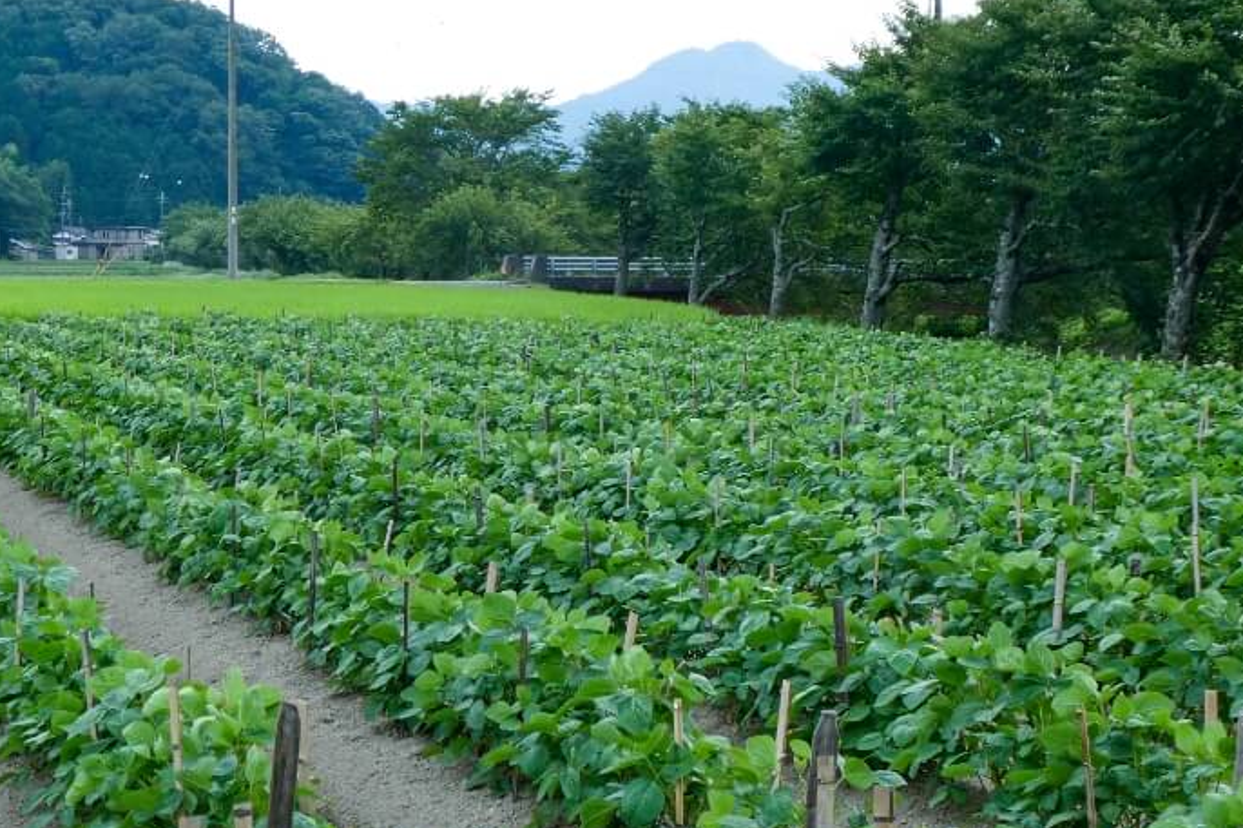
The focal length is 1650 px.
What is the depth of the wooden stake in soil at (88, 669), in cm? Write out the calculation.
Edges: (84, 627), (89, 710)
Actual size ≈ 37.8 cm
Size in pixels = sqrt((89 - 84)^2 + (710 - 627)^2) = 83 px
Distance from the camera = focal length * actual size / size in pixels = 1650 * 37.8 / 83 = 751.4 cm
